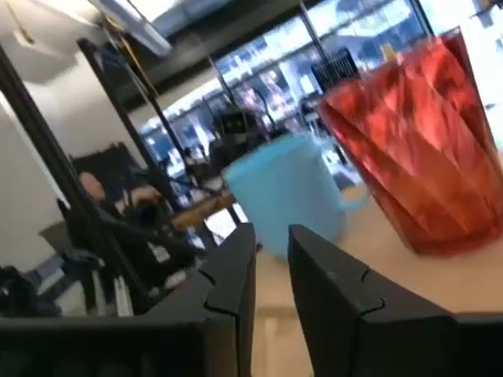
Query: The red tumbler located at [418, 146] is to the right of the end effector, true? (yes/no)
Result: yes
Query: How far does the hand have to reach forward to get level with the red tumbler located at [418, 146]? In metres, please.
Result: Around 0.09 metres forward.
